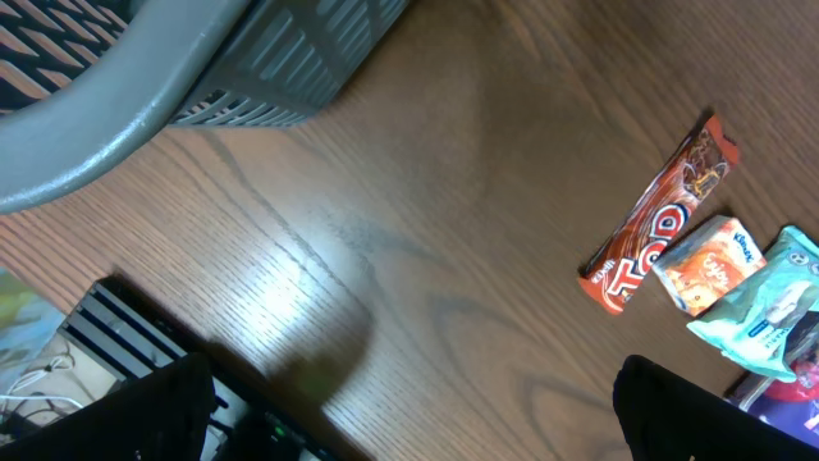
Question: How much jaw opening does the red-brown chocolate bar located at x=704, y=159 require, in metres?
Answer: roughly 0.040 m

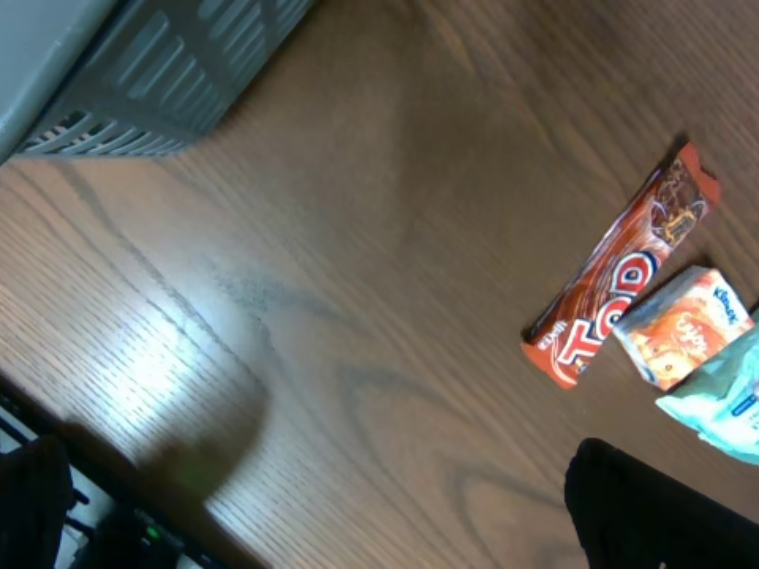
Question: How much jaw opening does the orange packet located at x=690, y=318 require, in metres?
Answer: roughly 0.054 m

